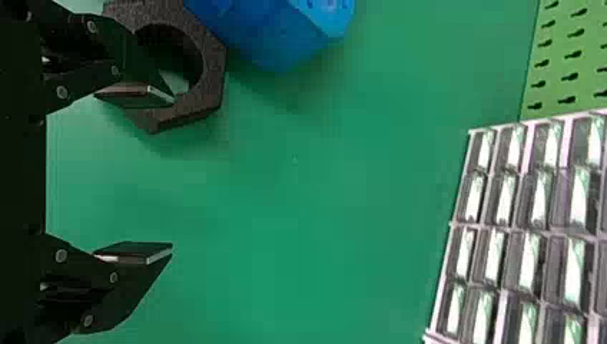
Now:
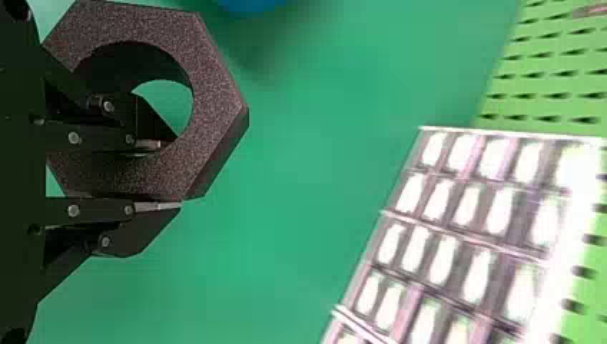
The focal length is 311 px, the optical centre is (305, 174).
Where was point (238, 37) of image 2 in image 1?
[282, 91]
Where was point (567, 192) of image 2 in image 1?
out of view
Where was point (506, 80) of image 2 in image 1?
[545, 67]
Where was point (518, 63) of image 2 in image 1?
[554, 47]
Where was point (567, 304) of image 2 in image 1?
out of view
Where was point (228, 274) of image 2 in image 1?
[311, 308]
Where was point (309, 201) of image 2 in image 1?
[374, 225]
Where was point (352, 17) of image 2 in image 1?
[376, 49]
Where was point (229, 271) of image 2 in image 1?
[312, 305]
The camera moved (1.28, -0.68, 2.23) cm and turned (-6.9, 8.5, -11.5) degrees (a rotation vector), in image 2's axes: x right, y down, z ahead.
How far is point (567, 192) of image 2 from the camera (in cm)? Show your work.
In image 1: out of view, so can't triangulate
Depth by eye ~ 34.0 cm
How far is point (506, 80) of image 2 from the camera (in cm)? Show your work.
In image 1: (545, 67)
Lens distortion: small
Without the rotation = (545, 67) rotated by (6.9, -8.5, 11.5) degrees = (504, 80)
Parallax in x = 504 - 506 = -2 px, too small to triangulate
Depth by eye ~ 63.3 cm
